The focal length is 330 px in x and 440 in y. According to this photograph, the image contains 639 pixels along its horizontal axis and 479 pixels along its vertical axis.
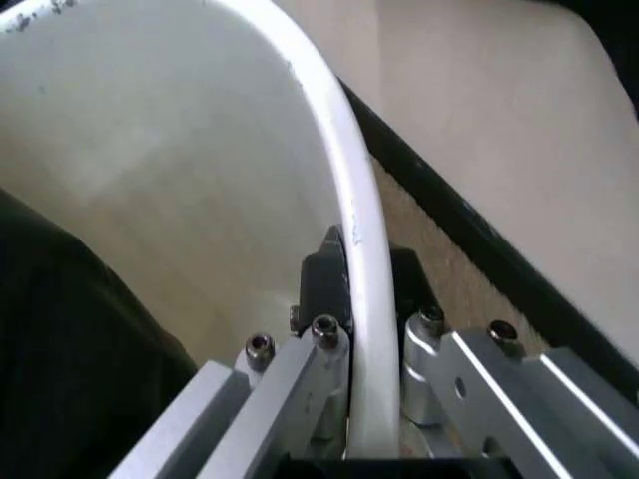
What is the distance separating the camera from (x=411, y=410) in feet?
0.29

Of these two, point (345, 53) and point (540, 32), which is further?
point (345, 53)

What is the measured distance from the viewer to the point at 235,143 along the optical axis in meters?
0.17

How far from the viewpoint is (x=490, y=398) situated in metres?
0.06

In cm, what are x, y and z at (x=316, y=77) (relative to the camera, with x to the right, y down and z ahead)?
(0.0, -4.4, 11.5)

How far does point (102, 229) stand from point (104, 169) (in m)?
0.03

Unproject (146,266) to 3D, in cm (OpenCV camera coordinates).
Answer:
(-12.0, 1.4, 22.8)

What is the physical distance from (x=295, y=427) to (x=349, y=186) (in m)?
0.06

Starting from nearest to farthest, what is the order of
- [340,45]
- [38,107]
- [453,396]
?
1. [453,396]
2. [38,107]
3. [340,45]

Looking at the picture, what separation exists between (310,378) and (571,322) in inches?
11.34

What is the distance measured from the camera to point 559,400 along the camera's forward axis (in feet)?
0.23

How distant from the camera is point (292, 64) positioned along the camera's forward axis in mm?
116

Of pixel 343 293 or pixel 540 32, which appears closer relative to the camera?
pixel 343 293

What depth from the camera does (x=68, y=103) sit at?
0.16 m

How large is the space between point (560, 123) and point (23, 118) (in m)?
0.30

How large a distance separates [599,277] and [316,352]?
250 millimetres

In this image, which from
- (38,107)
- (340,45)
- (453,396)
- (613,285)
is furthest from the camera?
(340,45)

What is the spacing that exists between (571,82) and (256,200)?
0.18 m

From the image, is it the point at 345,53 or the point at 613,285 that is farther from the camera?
the point at 345,53

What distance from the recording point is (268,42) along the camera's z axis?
12.1 centimetres

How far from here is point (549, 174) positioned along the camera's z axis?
8.49 inches

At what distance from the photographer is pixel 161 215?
21.2 cm

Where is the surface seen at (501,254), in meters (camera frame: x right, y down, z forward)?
(0.173, 0.010, 0.297)
